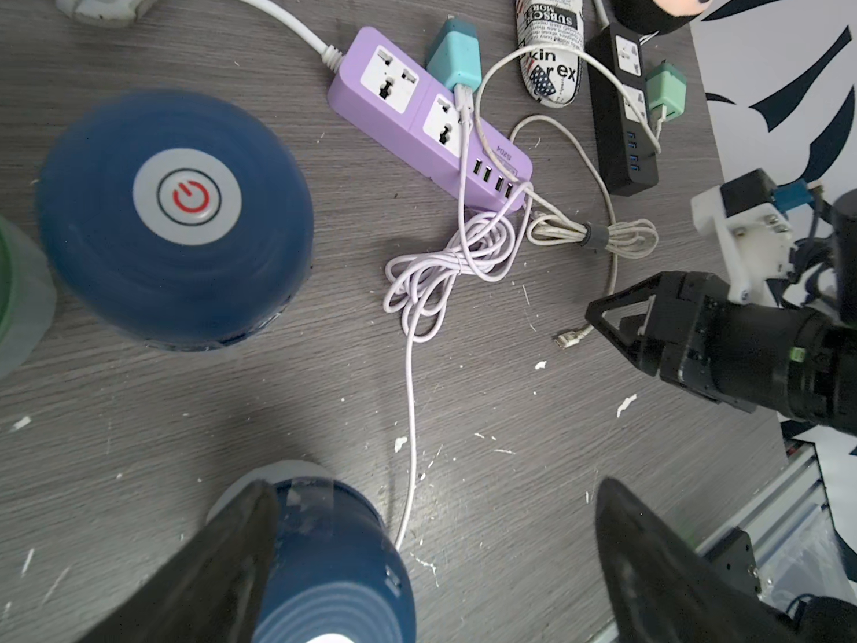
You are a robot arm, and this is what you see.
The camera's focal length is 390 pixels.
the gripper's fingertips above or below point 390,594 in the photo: Above
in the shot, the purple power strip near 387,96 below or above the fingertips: Above
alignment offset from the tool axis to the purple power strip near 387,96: Left: 0.03 meters / up: 0.08 meters
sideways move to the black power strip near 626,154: Right: 0.19 meters
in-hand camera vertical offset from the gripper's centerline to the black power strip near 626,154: Up: 0.02 meters
